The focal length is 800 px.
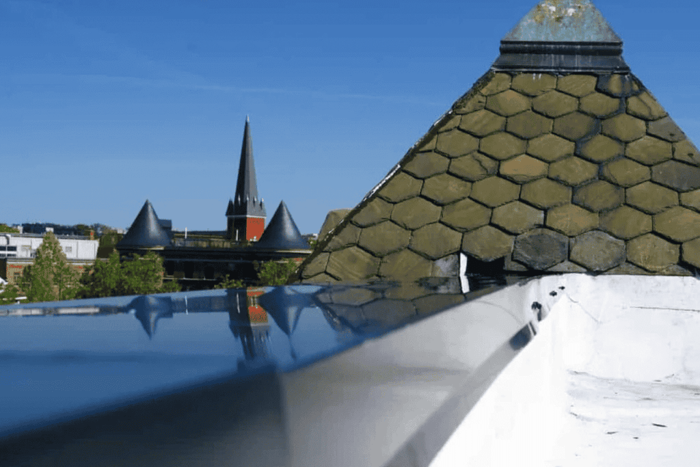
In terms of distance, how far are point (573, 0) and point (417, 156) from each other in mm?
2047

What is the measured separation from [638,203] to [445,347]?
12.9ft

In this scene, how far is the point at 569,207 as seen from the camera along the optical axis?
510 cm

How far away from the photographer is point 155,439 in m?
0.59

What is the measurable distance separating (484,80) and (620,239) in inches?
82.8

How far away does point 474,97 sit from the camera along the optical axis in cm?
625

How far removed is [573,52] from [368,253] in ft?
8.32

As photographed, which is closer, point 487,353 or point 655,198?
point 487,353

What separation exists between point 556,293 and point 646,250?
2.56 feet

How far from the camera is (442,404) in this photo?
135 centimetres

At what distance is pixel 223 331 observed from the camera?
1.18 m

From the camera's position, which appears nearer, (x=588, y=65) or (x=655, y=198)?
(x=655, y=198)

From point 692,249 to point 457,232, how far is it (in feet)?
4.63

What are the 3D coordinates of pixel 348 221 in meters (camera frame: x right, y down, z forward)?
(-0.01, -0.08, 5.50)

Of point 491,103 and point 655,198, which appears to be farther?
point 491,103

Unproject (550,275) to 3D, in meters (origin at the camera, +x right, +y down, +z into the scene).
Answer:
(1.16, 0.24, 4.56)

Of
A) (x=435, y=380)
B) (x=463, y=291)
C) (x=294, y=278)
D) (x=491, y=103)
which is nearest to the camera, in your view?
(x=435, y=380)

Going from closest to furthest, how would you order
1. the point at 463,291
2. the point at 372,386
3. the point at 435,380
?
1. the point at 372,386
2. the point at 435,380
3. the point at 463,291

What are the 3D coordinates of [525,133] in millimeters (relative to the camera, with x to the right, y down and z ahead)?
(1277, -725, 5794)

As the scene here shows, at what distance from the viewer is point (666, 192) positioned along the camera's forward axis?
16.6ft

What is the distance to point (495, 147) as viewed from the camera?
5.75 metres

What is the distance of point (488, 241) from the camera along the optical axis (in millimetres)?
4999

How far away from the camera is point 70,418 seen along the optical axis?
1.79ft
